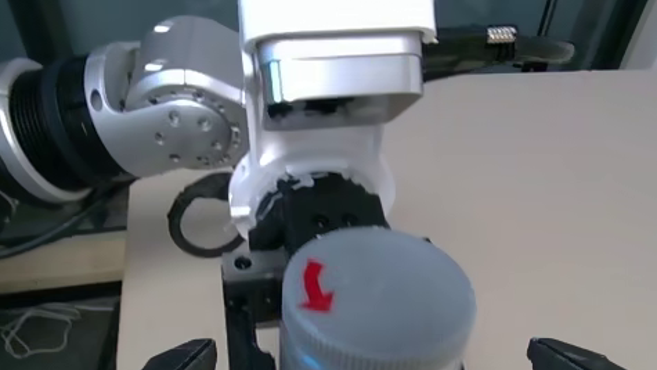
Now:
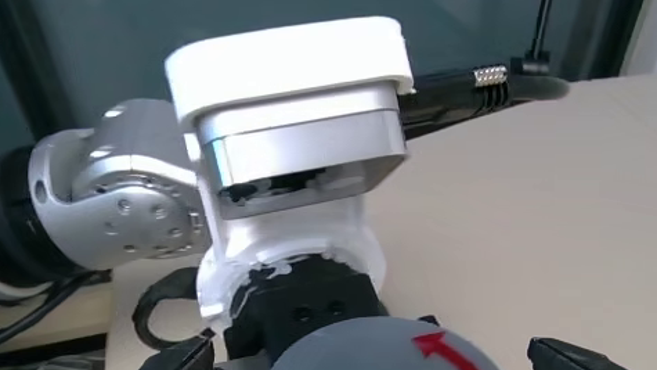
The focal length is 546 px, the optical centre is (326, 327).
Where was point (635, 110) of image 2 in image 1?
[627, 99]
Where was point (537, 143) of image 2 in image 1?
[531, 122]
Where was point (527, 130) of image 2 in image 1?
[523, 110]
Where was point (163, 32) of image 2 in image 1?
out of view
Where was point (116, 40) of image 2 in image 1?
out of view
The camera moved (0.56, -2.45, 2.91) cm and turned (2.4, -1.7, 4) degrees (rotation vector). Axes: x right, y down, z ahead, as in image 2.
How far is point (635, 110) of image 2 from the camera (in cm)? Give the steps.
In image 1: (627, 99)
Lens distortion: small
With the camera's turn undone = (627, 99) rotated by (-2.4, 1.7, -4) degrees = (627, 101)
Disparity in y = 101 - 110 = -9 px, too small to triangulate
Depth ≈ 72.5 cm
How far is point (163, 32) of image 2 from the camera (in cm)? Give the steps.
In image 1: out of view, so can't triangulate
Depth ≈ 109.0 cm
